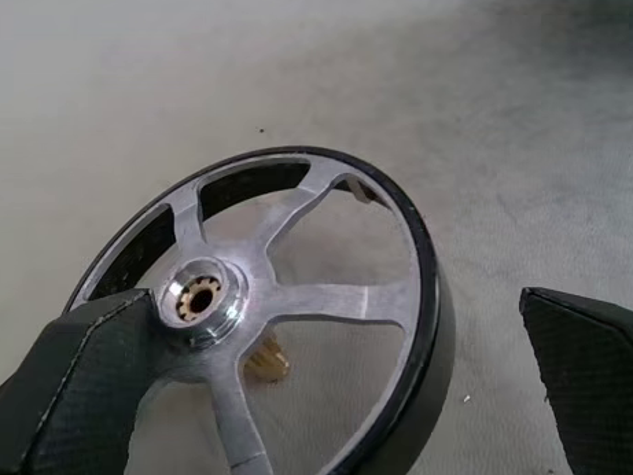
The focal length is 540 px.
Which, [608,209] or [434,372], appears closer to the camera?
[434,372]

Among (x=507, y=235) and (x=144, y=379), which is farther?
(x=507, y=235)

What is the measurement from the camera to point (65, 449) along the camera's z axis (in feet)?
0.197

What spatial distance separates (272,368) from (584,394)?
2.31 inches

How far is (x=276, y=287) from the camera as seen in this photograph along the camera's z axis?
0.321ft

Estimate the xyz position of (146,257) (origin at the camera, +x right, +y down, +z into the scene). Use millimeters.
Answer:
(-38, 4, 119)

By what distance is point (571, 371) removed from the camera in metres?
0.085

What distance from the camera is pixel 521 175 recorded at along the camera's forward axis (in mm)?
155

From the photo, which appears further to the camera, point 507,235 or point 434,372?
point 507,235

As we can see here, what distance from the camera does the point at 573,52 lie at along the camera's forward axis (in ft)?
0.612

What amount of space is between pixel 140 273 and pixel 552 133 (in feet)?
0.408

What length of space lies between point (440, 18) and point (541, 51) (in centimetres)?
4.0

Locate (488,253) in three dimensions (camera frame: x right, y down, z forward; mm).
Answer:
(43, 4, 139)

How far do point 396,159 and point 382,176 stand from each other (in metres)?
0.055

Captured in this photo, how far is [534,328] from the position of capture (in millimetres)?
94

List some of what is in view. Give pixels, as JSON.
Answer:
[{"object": "spoked rotor", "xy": [290, 339]}]

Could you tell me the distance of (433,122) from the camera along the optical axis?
0.172 meters

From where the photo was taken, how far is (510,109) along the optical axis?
17.3 centimetres
